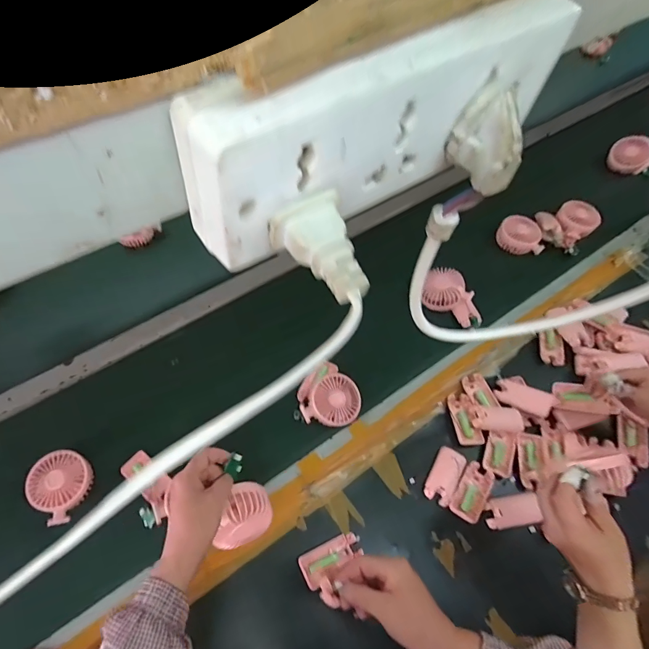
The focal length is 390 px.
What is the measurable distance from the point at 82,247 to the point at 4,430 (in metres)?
0.815

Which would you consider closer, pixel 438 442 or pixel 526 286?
pixel 438 442

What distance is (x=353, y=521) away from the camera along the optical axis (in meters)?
0.610

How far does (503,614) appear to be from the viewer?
563mm

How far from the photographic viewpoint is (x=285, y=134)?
11.5 centimetres

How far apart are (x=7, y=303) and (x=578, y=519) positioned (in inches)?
41.53

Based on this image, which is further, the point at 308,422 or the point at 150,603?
the point at 308,422

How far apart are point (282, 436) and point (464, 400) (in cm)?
35.2

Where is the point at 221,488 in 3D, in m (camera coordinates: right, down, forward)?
(-0.115, 0.182, 0.403)

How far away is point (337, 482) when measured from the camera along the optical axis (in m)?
0.636

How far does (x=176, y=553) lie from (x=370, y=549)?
1.145 ft

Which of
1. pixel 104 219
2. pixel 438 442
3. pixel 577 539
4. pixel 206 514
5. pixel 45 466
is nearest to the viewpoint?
pixel 104 219

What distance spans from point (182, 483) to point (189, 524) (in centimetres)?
4.5

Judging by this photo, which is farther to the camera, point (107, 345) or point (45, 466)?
point (107, 345)

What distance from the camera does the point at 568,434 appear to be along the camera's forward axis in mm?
724

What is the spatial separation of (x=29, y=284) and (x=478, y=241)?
1046 millimetres

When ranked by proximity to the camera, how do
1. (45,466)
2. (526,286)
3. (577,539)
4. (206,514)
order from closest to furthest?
(206,514) < (577,539) < (45,466) < (526,286)

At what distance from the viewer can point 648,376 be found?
0.672m

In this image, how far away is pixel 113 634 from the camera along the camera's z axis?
0.950ft

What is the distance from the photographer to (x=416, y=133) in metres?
0.156

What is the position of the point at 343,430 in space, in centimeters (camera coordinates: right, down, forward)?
(3.1, 19.1, 67.5)

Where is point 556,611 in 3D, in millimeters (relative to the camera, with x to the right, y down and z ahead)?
(343, 429, 572)

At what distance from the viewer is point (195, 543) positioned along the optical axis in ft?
1.157
